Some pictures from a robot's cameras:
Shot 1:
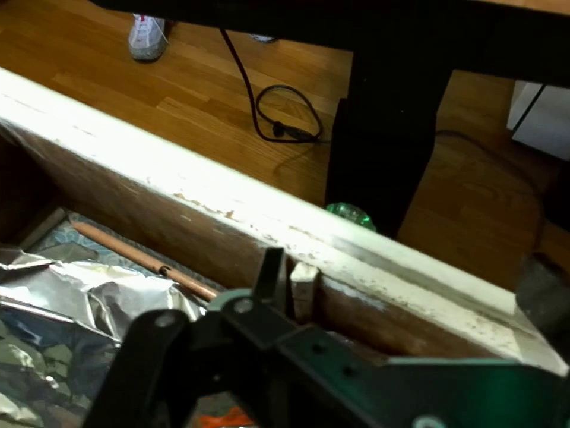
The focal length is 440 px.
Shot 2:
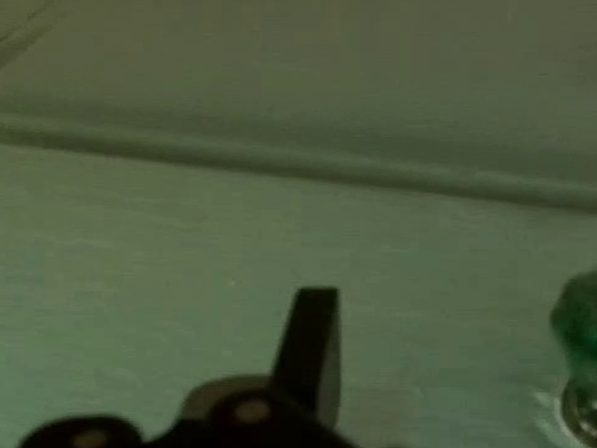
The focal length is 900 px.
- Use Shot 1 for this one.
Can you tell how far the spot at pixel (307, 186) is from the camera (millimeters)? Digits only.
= 1169
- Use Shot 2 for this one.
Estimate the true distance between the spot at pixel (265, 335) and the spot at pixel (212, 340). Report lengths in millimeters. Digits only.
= 12
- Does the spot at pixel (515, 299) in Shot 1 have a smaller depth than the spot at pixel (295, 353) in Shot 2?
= no
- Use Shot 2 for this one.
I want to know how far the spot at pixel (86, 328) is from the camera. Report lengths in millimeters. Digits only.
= 219
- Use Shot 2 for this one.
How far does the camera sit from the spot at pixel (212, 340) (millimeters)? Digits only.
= 211
